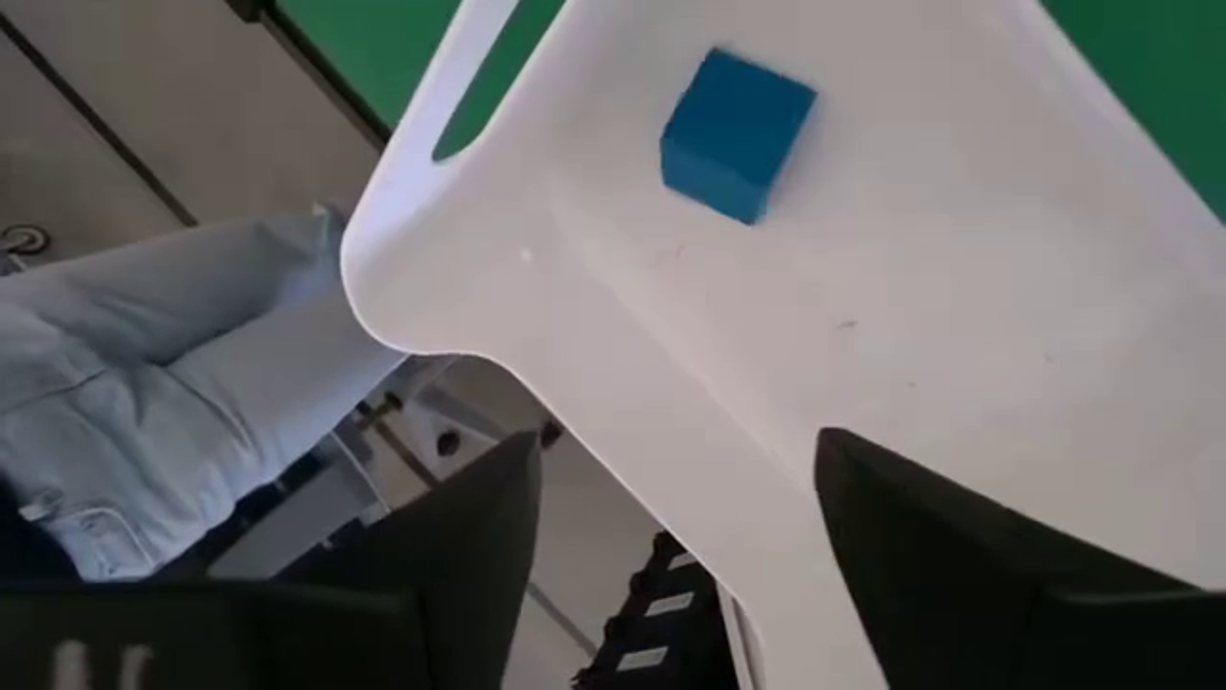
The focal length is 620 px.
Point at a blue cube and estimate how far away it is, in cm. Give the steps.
Pixel: (738, 131)
Edge pixels: (699, 201), (761, 67)
Span in the image = √((761 − 699)² + (201 − 67)²) = 148 px
Actual span ≈ 3.7 cm
Depth = focal length × actual span / span in the image = 620 × 3.7 / 148 = 15.5 cm
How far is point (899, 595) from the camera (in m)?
0.08
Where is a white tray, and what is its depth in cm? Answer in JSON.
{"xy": [920, 328], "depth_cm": 17.7}
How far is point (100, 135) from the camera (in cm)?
174.4
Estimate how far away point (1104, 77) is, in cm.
13.2
